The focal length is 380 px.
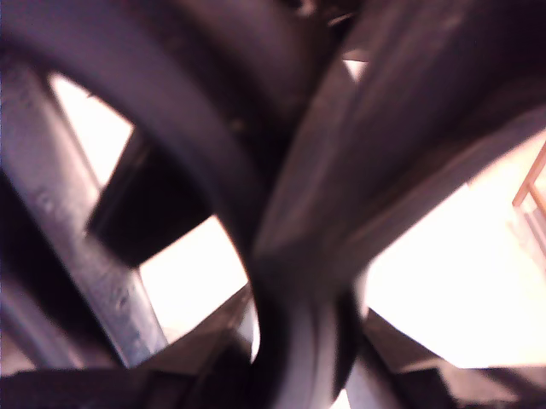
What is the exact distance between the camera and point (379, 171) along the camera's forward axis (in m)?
0.062

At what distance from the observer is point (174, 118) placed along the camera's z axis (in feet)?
0.223

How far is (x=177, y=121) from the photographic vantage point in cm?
6.8

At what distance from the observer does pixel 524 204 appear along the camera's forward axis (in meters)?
1.722

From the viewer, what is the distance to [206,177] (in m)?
0.072

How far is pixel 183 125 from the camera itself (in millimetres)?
69

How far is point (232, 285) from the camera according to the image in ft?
0.903
